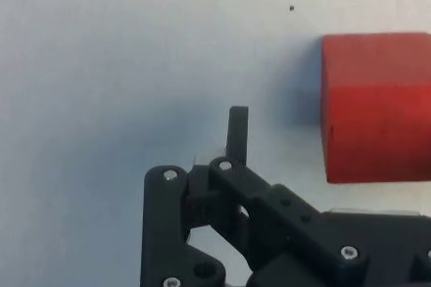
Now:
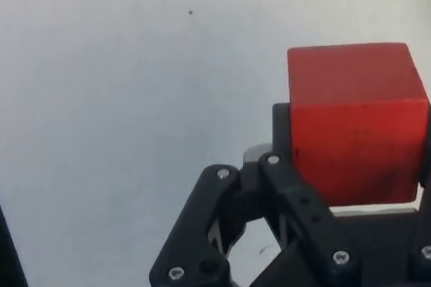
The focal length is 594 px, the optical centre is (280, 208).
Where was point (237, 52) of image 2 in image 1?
hidden
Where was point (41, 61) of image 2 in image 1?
[40, 53]
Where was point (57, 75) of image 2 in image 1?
[62, 78]
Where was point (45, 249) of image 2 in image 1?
out of view
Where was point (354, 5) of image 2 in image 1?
out of view
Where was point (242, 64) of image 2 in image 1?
hidden
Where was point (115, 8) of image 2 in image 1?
out of view
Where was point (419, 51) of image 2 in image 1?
out of view
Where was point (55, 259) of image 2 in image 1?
out of view
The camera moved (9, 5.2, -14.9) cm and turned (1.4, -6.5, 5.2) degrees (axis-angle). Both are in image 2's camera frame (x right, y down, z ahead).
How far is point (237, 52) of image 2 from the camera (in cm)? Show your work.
Match in image 1: hidden, so can't triangulate
Estimated depth ~ 43.0 cm
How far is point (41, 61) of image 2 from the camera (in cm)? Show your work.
Match in image 1: (40, 53)
Lens distortion: small
Corrected for the turn = (40, 53) rotated by (-1.4, 6.5, -5.2) degrees = (105, 92)
Disparity in x = 105 - 41 = 64 px
Pixels from centre = 105 - 280 = -175 px
Depth = (focal length * move right - pixels from centre * move ahead) / disparity = (594 * 9 - (-175) * (-14.9)) / 64 = (5346 - 2607.5) / 64 = 2738.5 / 64 = 42.8 cm
